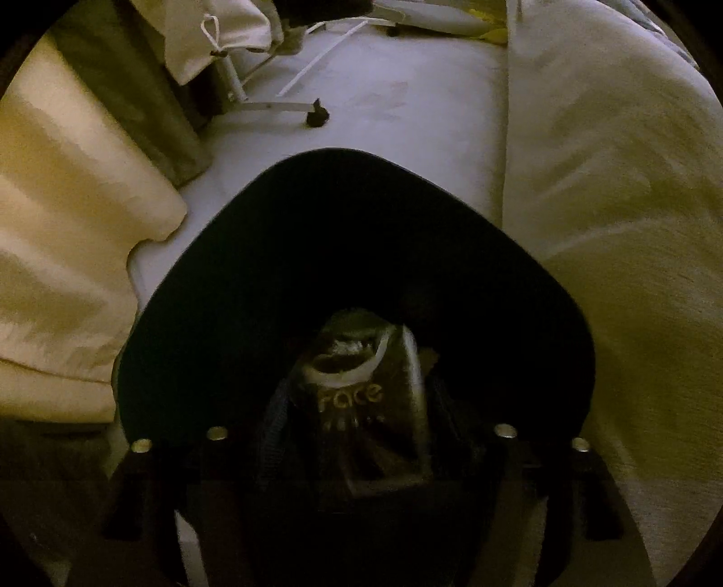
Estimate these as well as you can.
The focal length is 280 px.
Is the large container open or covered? The large container is open at the top.
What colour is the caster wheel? Black
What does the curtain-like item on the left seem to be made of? Fabric
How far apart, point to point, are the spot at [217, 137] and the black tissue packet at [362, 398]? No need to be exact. 0.70 m
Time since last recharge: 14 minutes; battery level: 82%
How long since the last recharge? It has been 14 minutes since the last recharge.
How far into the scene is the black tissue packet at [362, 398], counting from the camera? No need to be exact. 0.10 m
